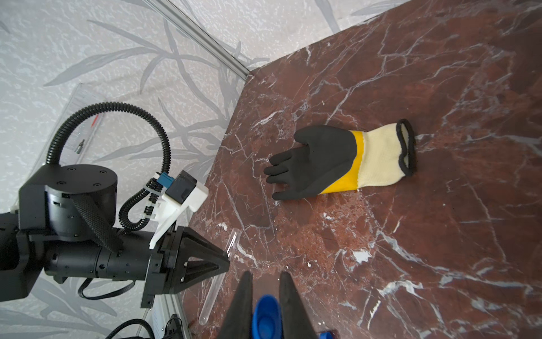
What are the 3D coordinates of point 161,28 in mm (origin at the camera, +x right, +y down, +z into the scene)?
(-311, -397, 573)

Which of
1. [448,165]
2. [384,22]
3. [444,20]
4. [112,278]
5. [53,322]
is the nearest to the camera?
[448,165]

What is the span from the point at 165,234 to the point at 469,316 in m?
0.323

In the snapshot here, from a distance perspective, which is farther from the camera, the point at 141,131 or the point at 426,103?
the point at 141,131

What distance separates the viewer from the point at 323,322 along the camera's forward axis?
24.3 cm

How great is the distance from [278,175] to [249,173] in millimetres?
138

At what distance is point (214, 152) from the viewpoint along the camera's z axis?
72.3cm

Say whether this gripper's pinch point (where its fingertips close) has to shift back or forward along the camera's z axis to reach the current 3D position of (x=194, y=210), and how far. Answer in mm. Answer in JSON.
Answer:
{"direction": "forward", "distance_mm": 152}

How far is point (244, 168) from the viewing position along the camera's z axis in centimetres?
50.1

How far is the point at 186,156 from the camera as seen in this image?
673mm

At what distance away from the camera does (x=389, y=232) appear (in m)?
0.222

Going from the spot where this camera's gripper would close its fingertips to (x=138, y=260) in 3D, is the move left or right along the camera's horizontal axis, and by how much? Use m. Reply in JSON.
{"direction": "left", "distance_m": 0.154}

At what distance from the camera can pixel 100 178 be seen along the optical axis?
21.2 cm

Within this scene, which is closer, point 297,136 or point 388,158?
point 388,158

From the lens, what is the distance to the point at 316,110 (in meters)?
0.375

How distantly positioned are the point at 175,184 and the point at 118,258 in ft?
0.333

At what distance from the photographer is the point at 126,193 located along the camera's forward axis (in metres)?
0.596

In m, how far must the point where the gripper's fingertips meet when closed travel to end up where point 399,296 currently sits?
0.187

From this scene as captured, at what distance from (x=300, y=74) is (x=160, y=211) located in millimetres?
401

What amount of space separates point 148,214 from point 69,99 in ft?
1.535

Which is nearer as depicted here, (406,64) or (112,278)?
(112,278)

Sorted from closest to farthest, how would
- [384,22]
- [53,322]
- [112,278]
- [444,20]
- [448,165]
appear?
[448,165], [112,278], [444,20], [384,22], [53,322]

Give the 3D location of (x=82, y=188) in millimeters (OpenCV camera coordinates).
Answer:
(-181, 17, 189)

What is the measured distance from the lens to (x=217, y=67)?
0.682 metres

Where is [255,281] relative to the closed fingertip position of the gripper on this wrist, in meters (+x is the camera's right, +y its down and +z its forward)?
(-0.017, 0.138, 0.252)

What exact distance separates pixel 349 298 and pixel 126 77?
0.712m

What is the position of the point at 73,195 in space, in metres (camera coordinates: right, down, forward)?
(-0.182, 0.023, 0.181)
